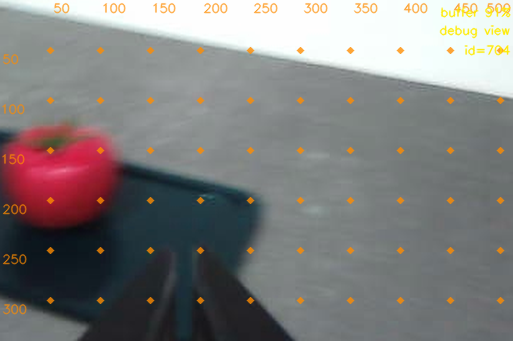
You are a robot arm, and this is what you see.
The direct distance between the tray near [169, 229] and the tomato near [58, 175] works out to 3.8 inches.
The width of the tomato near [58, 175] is 3.3 inches.
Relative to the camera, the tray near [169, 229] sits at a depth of 19.0 inches.
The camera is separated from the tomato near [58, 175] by 17.4 inches.
